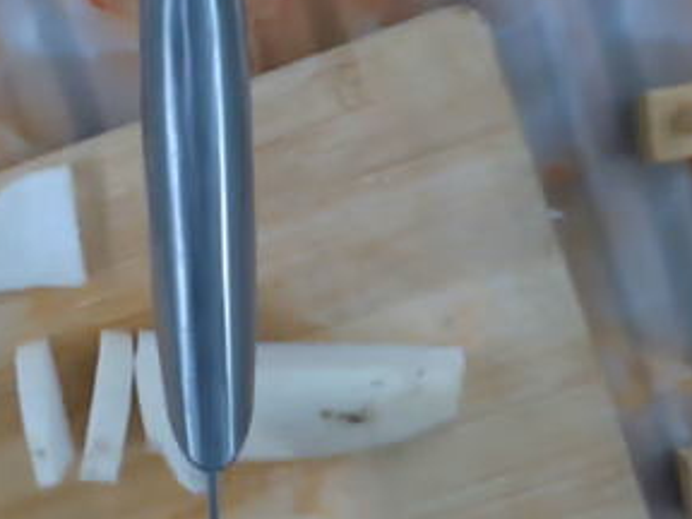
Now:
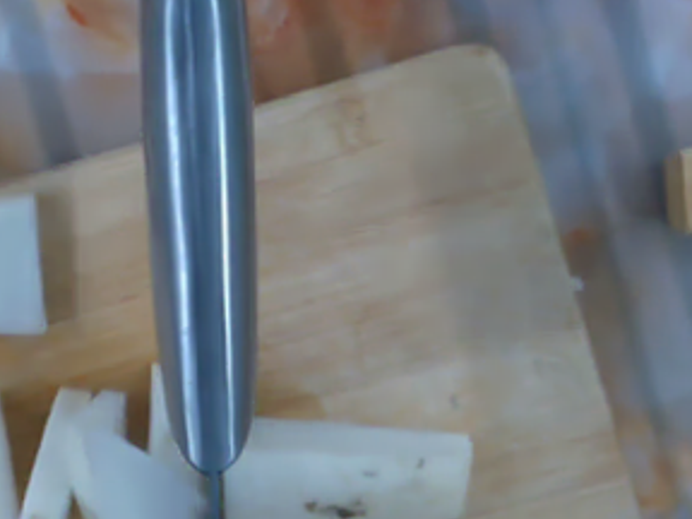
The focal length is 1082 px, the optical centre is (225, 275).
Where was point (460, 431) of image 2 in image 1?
[453, 345]
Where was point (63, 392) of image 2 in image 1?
[106, 334]
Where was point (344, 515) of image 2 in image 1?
[355, 420]
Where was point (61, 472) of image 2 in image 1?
[118, 400]
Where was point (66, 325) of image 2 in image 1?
[103, 275]
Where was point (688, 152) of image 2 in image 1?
[653, 92]
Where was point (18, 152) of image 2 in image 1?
[50, 127]
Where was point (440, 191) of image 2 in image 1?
[429, 139]
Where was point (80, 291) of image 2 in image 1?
[114, 246]
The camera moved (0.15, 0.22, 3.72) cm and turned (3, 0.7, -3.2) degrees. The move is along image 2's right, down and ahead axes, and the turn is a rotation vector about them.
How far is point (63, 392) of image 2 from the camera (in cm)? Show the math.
In image 1: (106, 334)
Lens distortion: small
Corrected for the turn = (106, 334) rotated by (-3, -0.7, 3.2) degrees = (87, 384)
Disparity in x = 87 - 63 = 24 px
Pixels from centre = 87 - 225 = -138 px
Depth = (focal length * move right - pixels from centre * move ahead) / disparity = (1082 * 0.15 - (-138) * 3.72) / 24 = (162.3 - (-513.36)) / 24 = 675.66 / 24 = 28.2 cm
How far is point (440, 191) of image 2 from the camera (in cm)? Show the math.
In image 1: (429, 139)
Lens distortion: small
Corrected for the turn = (429, 139) rotated by (-3, -0.7, 3.2) degrees = (420, 208)
Disparity in x = 420 - 440 = -20 px
Pixels from centre = 420 - 225 = 195 px
Depth = (focal length * move right - pixels from centre * move ahead) / disparity = (1082 * 0.15 - 195 * 3.72) / (-20) = (162.3 - 725.4) / (-20) = -563.1 / (-20) = 28.2 cm
